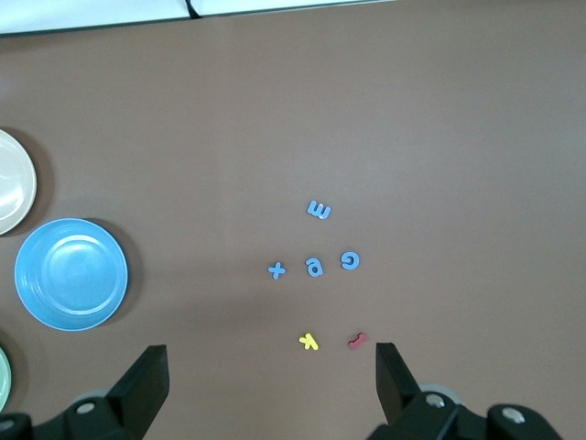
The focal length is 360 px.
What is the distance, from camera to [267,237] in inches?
24.84

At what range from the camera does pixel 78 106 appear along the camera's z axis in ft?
2.055

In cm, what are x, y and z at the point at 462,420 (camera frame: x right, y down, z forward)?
(4.8, 5.7, 10.0)

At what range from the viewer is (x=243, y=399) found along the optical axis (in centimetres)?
64.0

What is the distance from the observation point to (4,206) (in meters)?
0.624

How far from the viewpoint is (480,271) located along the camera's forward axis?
62.9cm

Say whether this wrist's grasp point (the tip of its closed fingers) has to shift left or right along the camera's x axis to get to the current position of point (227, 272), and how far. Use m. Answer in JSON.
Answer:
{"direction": "left", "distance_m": 0.110}

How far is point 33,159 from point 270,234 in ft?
1.467

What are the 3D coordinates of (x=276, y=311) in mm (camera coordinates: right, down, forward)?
(-34, 161, 635)

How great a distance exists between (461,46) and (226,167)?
1.519 ft

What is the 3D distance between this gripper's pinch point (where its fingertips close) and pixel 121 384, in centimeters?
6.7

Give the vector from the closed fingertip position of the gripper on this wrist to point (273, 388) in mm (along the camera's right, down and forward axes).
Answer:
(-28, 242, 475)

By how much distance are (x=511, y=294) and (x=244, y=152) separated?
0.540 metres

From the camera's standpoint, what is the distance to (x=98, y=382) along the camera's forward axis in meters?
0.642

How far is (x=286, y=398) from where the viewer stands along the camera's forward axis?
2.098 ft

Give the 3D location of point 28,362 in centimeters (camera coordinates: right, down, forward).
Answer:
(-48.7, 25.8, 64.2)

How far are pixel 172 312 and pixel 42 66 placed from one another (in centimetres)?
49.5

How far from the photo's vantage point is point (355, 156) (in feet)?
2.049

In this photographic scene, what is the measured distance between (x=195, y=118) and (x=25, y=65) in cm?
31.8

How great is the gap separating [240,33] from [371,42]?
0.230 metres

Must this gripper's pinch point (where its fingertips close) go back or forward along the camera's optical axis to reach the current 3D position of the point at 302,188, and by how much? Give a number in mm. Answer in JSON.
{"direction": "forward", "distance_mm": 464}

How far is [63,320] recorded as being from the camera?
2.031ft
